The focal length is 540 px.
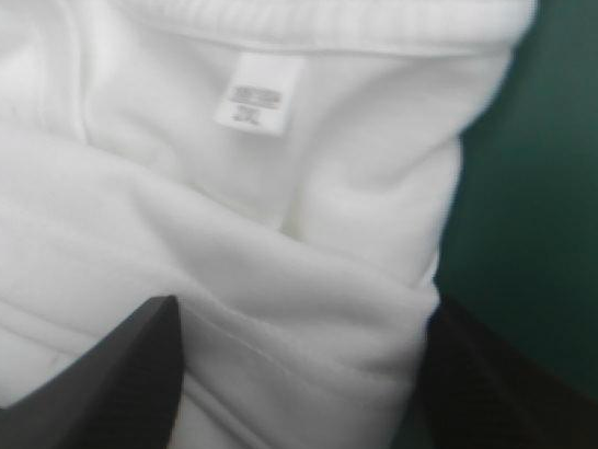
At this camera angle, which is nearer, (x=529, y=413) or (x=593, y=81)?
(x=529, y=413)

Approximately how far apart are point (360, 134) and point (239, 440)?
76 mm

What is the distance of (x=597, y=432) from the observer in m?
0.07

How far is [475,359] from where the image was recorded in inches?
3.63

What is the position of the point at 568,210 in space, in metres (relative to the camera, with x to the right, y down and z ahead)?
(0.054, -0.003, 0.111)

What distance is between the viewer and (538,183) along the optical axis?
4.46 inches

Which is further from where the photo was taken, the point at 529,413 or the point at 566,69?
the point at 566,69

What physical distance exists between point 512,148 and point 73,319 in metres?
0.11

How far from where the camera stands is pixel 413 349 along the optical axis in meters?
0.11

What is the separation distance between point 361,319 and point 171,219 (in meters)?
0.05

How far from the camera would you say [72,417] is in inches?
2.96

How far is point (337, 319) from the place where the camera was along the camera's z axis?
11.5cm

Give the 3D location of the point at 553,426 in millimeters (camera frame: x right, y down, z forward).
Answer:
(33, 26, 73)

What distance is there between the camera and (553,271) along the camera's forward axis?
11.3 cm

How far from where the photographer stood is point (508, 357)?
9.2 cm

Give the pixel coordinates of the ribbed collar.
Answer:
(314, 7)

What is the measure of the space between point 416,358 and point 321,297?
2.4 cm

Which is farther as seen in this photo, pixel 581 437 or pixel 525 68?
pixel 525 68
